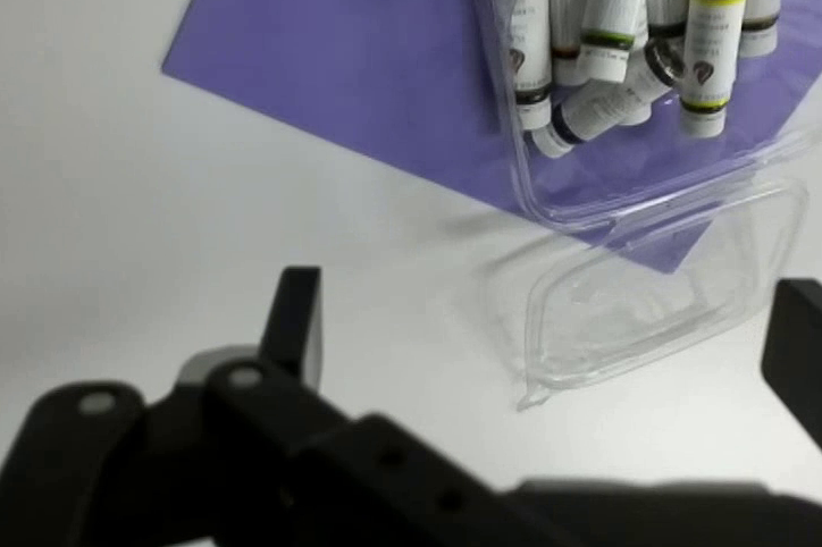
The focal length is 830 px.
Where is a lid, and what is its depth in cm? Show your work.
Position in the image: (629, 292)
Edge pixels: (505, 333), (797, 229)
Size in pixels = sqrt((797 - 505)^2 + (333 - 229)^2) = 310 px
Actual size: about 19.5 cm
Depth = focal length * actual size / size in pixels = 830 * 19.5 / 310 = 52.2 cm
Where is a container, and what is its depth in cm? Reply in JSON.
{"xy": [664, 203], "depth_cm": 47.7}
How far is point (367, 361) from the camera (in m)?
0.478
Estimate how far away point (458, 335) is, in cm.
48.7
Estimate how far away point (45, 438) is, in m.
0.100
